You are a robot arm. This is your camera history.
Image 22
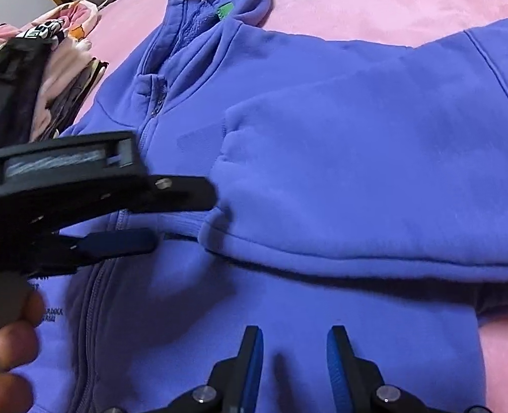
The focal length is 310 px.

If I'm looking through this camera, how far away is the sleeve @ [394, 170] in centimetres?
13.6 centimeters.
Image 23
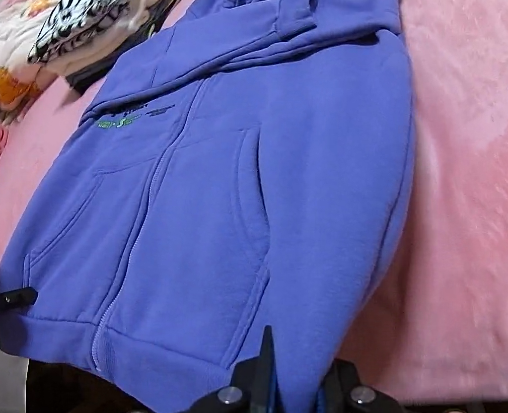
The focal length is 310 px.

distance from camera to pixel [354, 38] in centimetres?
25.6 centimeters.
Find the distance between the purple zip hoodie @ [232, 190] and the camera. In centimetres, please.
19.5 centimeters.
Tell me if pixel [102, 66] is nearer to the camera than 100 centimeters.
Yes.
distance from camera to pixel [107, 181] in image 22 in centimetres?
10.4 centimeters.
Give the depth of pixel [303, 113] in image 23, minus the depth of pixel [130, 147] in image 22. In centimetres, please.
10.0 centimeters.
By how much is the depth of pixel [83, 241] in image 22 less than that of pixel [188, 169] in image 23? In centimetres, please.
6.8 centimeters.
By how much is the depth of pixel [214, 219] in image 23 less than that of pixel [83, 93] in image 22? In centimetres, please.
27.9 centimeters.
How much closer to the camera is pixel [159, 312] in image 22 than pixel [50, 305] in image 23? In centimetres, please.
6.3 centimeters.
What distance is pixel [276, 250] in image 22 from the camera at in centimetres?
14.9 centimeters.
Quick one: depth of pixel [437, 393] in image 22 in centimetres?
9.4 centimeters.
